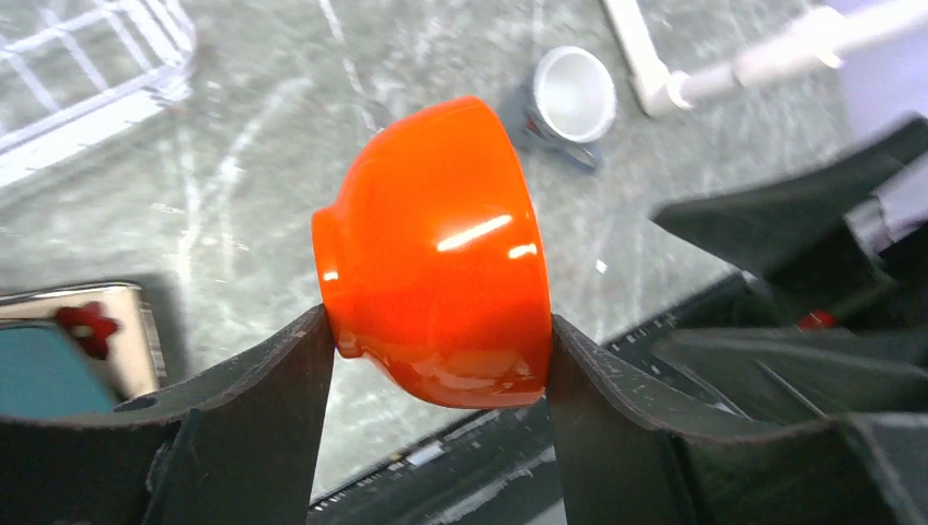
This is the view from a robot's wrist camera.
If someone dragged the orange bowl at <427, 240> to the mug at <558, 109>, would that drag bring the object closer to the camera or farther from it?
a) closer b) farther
b
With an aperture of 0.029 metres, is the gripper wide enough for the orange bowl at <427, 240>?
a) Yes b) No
b
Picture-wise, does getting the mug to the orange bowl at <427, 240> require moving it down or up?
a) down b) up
a
